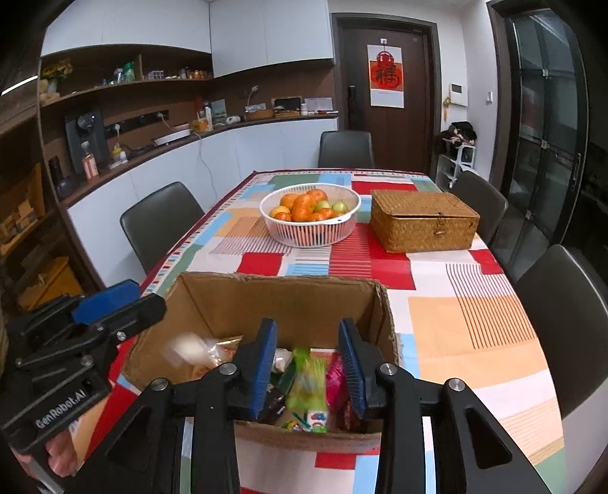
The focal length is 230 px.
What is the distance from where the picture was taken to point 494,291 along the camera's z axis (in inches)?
14.53

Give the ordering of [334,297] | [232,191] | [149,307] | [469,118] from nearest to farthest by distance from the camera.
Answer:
[149,307]
[334,297]
[232,191]
[469,118]

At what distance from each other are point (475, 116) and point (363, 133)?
112.8 centimetres

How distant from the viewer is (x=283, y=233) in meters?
0.523

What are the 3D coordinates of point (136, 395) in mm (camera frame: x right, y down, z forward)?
(-272, 213, 252)

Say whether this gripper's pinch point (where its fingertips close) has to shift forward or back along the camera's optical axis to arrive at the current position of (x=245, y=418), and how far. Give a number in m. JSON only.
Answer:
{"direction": "back", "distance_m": 0.064}

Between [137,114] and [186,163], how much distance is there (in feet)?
2.053

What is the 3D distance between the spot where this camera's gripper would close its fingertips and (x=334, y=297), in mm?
112

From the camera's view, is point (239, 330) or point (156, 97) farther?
point (156, 97)

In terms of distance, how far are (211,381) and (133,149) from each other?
172.1cm

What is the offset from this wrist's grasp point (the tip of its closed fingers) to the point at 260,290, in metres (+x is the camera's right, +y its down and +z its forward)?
(-0.052, -0.005, 0.117)

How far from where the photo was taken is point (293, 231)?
1.658ft

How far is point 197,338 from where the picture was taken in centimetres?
27.4

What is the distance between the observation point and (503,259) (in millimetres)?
1425

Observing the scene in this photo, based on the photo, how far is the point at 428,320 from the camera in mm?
345

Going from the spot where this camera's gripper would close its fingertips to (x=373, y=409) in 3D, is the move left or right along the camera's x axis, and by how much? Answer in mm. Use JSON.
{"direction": "right", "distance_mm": 20}

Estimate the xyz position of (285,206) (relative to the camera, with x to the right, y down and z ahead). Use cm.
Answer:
(-5.9, -15.2, 63.3)

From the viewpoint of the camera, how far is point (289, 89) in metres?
1.669

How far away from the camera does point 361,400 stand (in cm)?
6.7

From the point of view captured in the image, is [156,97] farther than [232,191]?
Yes

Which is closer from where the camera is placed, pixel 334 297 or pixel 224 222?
pixel 334 297

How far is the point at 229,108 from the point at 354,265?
85.95 inches

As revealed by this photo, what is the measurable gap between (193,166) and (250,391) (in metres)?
1.572

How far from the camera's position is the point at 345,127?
186.4 cm

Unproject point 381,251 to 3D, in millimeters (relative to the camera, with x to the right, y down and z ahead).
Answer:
(166, -23, 505)

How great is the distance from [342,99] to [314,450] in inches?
90.14

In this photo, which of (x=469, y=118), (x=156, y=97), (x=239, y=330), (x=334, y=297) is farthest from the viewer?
(x=469, y=118)
